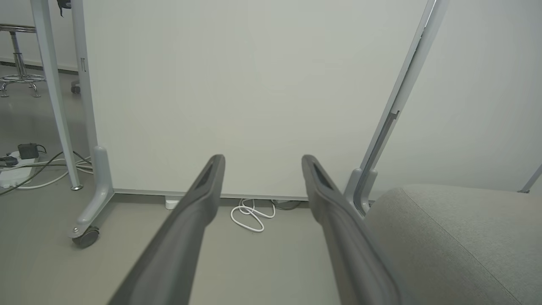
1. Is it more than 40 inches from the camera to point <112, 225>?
No.
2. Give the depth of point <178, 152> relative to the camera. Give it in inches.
It's about 27.7 inches away.
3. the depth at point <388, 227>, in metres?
0.561 metres, roughly.
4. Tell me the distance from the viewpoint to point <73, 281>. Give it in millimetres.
I'd estimate 501 millimetres.
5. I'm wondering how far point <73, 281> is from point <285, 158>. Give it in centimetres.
My estimate is 71.2 centimetres.
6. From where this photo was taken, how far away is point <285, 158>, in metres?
About 0.789 metres from the camera.
